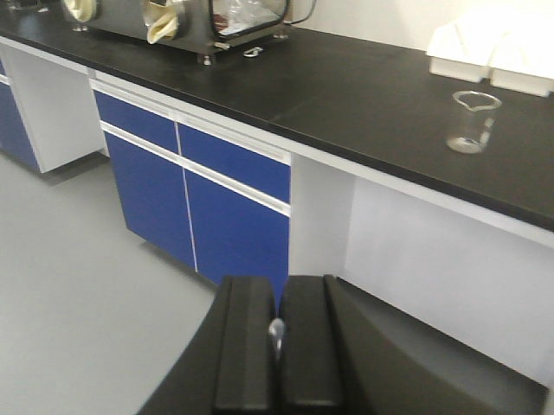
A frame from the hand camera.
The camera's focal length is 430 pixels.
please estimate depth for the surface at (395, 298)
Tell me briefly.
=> Looks like 4.5 feet.
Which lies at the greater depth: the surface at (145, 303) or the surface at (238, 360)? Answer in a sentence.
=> The surface at (145, 303), it's more distant.
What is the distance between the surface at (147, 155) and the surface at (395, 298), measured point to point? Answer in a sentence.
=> That's roughly 2.9 feet.
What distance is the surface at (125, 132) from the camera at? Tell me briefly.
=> 4.3 feet from the camera.
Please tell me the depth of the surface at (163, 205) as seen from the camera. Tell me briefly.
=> Estimated at 4.5 feet.
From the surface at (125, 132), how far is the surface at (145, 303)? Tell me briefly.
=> Close to 1.8 feet.
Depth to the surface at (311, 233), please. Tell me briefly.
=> Close to 3.8 feet.
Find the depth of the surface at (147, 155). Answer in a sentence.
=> I'd estimate 4.3 feet.
